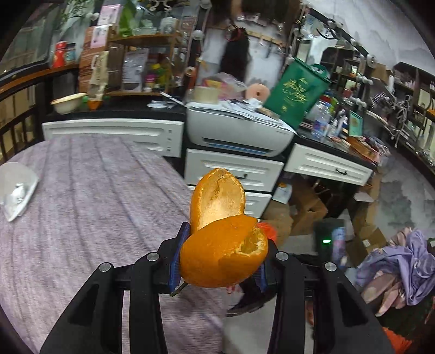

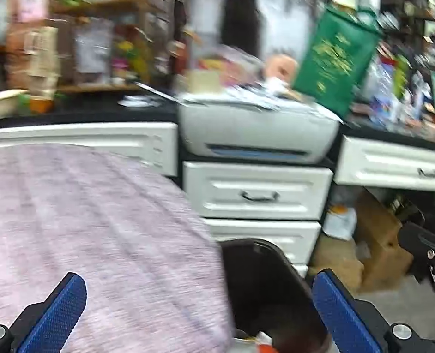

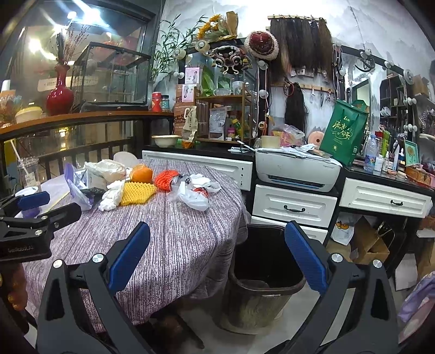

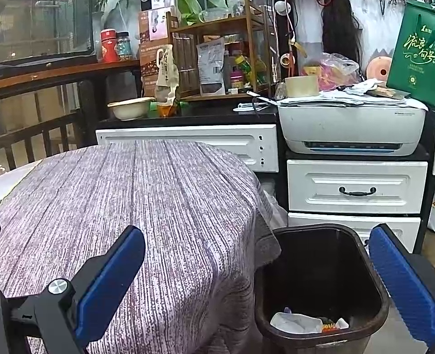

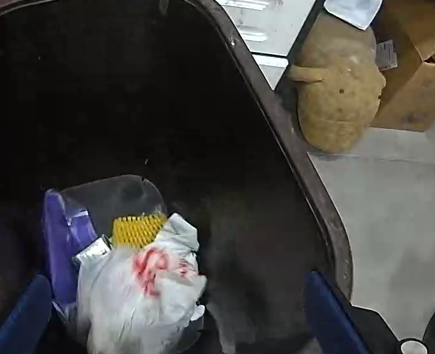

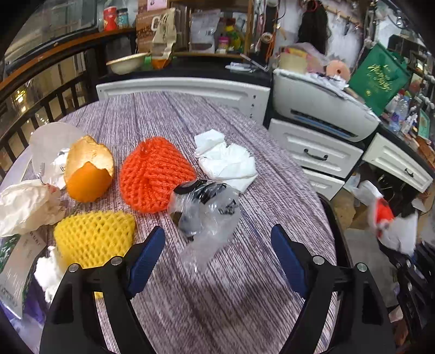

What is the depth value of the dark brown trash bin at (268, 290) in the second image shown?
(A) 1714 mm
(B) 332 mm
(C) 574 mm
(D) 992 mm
C
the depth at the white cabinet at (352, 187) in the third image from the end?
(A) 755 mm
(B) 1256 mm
A
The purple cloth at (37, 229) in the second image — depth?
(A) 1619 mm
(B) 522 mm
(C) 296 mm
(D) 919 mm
C
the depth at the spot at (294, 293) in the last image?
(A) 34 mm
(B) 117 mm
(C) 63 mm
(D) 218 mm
B
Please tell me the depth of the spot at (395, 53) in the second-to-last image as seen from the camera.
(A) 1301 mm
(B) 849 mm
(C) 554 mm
B
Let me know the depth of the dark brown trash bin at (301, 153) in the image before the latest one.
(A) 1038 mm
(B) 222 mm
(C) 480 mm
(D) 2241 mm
B
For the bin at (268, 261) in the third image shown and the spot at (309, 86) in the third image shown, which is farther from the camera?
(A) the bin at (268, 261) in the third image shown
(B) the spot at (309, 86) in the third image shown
B
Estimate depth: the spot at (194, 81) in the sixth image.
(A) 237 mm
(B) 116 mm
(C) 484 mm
C
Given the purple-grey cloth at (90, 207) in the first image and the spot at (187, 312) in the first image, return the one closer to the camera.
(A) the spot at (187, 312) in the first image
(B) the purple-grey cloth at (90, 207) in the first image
A
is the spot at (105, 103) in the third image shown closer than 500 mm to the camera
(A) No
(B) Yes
A
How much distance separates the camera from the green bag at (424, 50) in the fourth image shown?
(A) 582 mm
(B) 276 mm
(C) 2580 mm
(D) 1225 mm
A
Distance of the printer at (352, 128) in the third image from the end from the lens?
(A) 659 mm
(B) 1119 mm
A
